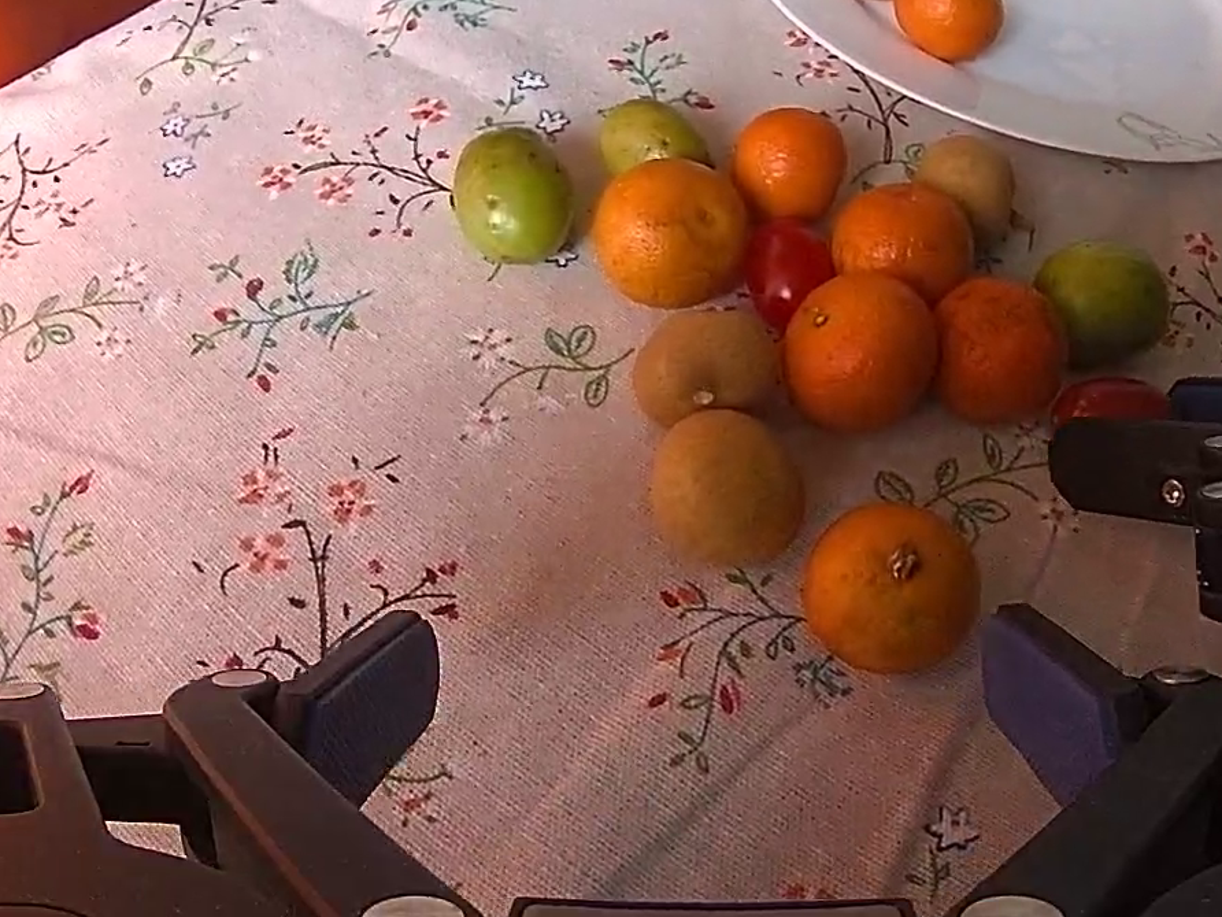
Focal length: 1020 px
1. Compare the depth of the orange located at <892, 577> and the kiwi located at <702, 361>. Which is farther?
the kiwi
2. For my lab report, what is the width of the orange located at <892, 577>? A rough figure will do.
~0.03 metres
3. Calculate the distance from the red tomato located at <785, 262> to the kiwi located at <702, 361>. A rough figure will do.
~0.04 metres
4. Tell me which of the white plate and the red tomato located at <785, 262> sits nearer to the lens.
the red tomato
